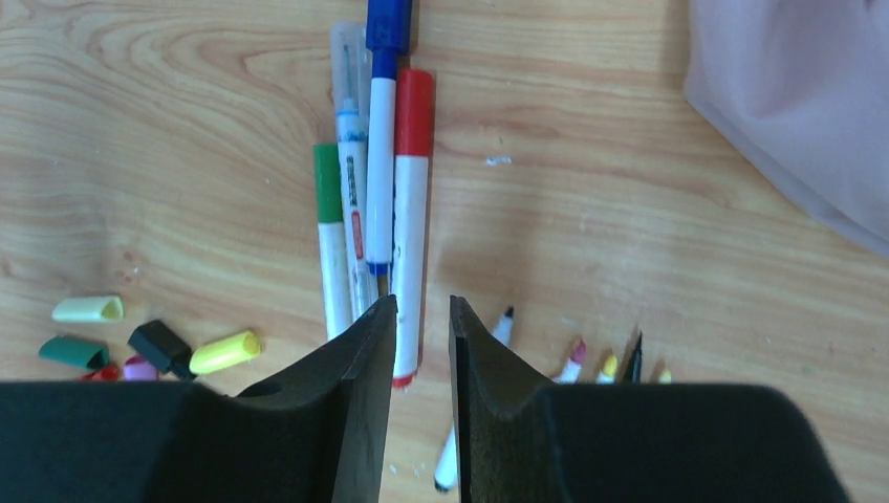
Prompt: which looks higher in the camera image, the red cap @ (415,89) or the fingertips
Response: the red cap @ (415,89)

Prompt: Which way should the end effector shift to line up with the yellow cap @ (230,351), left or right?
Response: left

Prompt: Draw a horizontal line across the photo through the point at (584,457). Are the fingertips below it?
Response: no

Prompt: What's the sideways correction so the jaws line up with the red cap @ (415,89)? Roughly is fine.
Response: left 3 mm

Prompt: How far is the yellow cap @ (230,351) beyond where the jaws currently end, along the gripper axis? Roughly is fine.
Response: 12 mm

